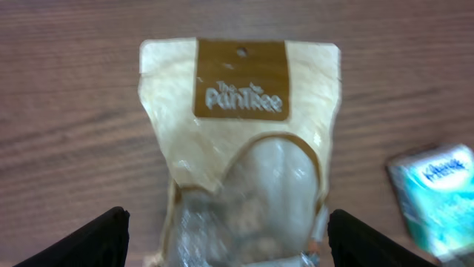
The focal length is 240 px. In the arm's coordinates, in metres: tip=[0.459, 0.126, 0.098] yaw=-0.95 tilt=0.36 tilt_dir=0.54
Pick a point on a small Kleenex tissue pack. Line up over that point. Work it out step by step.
Small Kleenex tissue pack: pixel (432, 174)
Spot straight below the gripper: (231, 166)
Offset right in the image ≈ 0.145 m
Offset up in the image ≈ 0.001 m
Image right, in the arm's axes = (cos(yaw), sin(yaw)) = (cos(-0.95), sin(-0.95)) = (0.582, -0.813)
Image up, in the arm's axes = (-sin(yaw), cos(yaw)) = (0.813, 0.582)
Move = offset right × image right + offset up × image up = 0.145 × (0.582, -0.813) + 0.001 × (0.813, 0.582) = (0.085, -0.117) m
Target = tip + move = (0.459, 0.126) + (0.085, -0.117) = (0.544, 0.009) m
Length of the move = √(0.085² + (-0.117)²) = 0.145 m
Lined up to begin with (within 0.02 m)? 0.145 ≥ 0.02, so no
